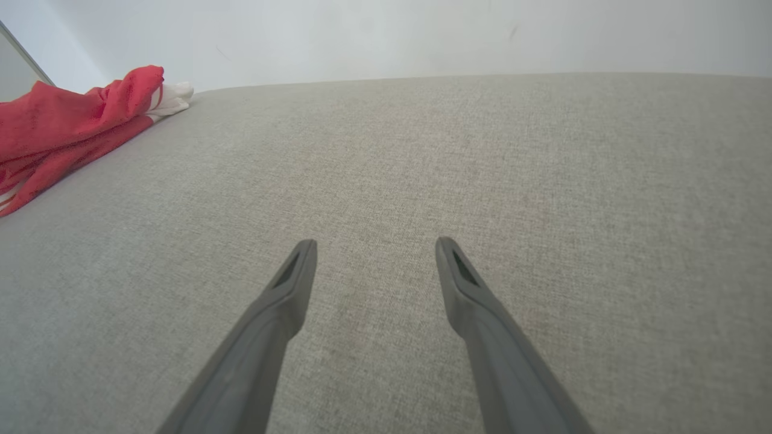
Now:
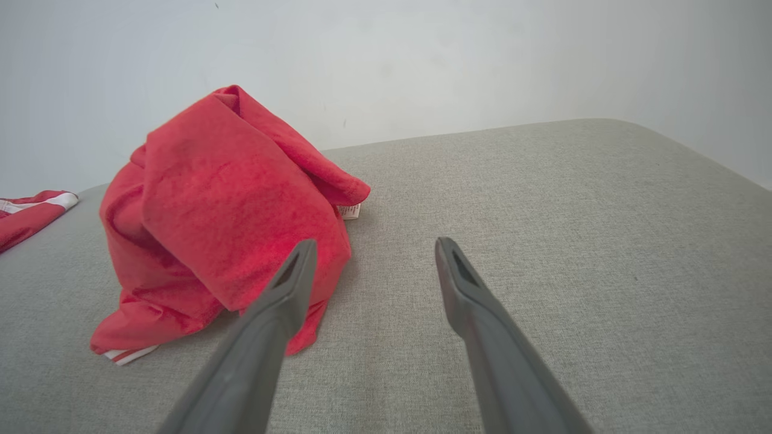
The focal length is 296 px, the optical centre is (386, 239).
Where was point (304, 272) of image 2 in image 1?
on the gripper
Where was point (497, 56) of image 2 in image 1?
out of view
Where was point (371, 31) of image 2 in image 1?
out of view
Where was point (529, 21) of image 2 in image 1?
out of view
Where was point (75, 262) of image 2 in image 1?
[130, 212]
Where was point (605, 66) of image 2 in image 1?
out of view
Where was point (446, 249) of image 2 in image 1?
on the gripper
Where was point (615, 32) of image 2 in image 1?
out of view
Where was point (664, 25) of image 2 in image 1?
out of view
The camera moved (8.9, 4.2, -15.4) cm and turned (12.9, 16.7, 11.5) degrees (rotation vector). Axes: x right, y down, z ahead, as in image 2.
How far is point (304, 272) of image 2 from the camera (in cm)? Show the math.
Match in image 1: it moves with the camera, so can't triangulate
Depth ≈ 9.4 cm
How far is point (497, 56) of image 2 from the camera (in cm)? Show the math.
Match in image 1: out of view, so can't triangulate
Depth ≈ 54.0 cm
